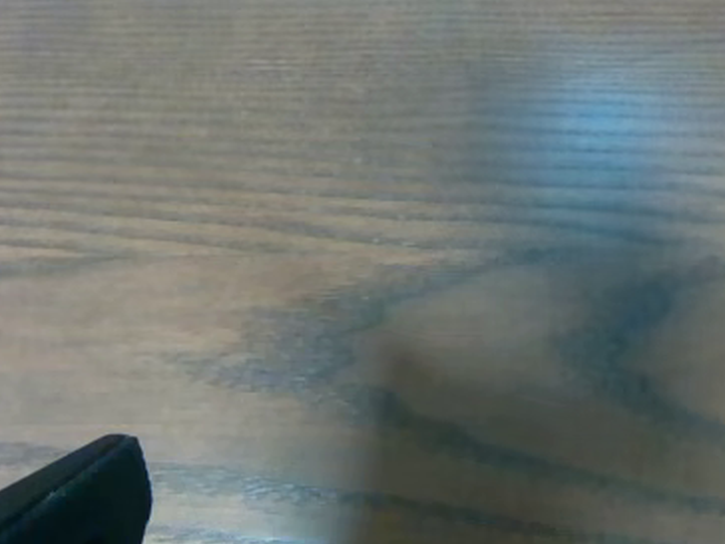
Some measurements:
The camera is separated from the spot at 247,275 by 8.8 in.
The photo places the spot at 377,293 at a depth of 8.4 in.
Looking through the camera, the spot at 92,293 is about 9.1 in away.
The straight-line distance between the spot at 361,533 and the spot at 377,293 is 2.8 in.
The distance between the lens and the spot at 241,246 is 9.0 in.
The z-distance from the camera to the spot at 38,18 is 11.0 in.
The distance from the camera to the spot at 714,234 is 7.9 in.
